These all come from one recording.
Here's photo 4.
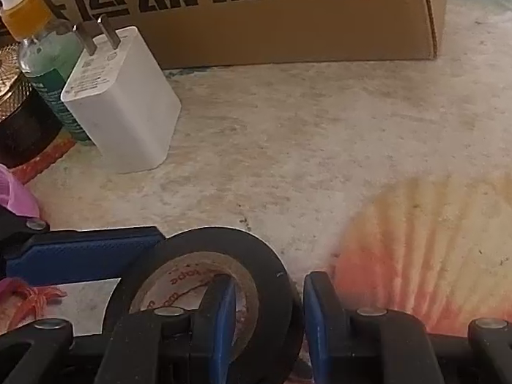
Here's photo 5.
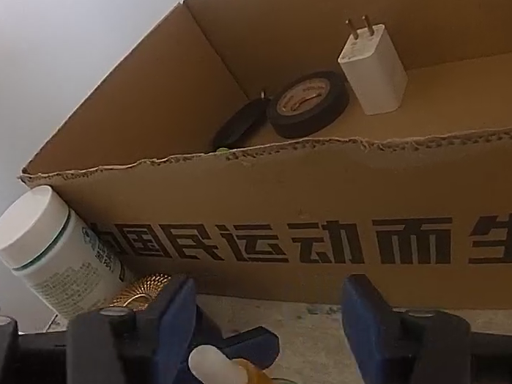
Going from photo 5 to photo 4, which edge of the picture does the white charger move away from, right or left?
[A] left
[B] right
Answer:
[B] right
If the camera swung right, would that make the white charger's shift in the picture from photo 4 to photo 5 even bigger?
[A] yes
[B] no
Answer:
[B] no
